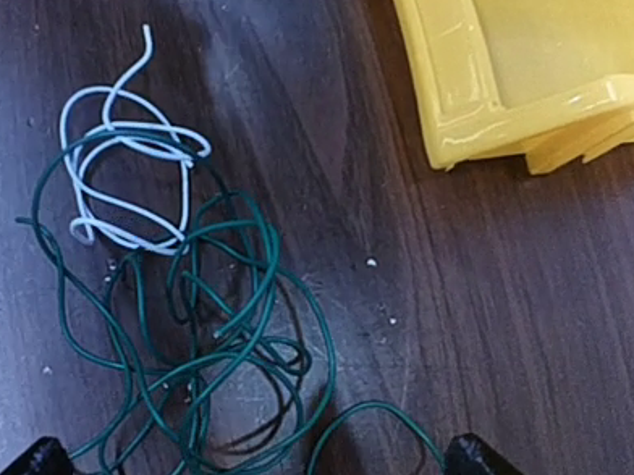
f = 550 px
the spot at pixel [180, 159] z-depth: 191 mm.
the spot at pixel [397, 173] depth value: 204 mm.
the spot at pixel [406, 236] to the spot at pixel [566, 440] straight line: 105 mm.
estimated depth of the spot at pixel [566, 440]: 194 mm.
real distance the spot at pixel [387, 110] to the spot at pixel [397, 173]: 26 mm.
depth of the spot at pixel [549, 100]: 150 mm.
